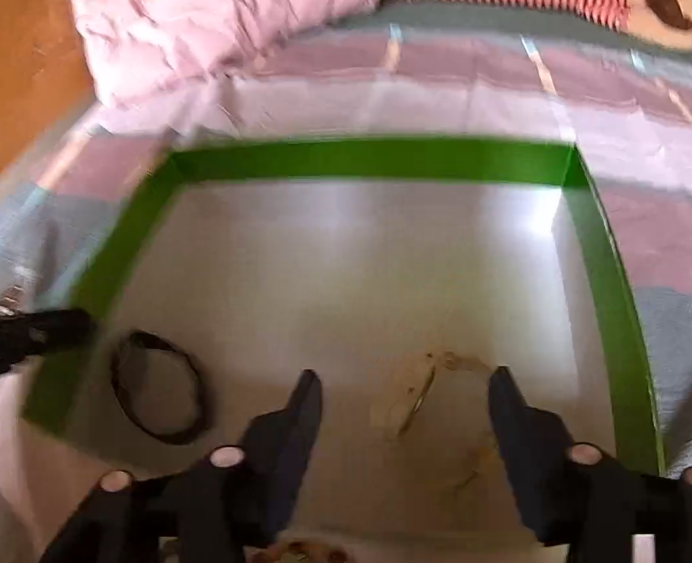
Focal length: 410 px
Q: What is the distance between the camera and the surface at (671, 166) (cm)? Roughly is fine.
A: 29 cm.
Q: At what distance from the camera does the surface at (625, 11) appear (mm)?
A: 539 mm.
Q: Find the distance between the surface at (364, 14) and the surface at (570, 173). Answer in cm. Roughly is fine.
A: 63 cm.
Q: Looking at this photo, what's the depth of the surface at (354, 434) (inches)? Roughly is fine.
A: 8 in.
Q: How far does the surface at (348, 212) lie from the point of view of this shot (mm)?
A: 277 mm.
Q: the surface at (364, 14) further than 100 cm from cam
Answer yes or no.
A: No.
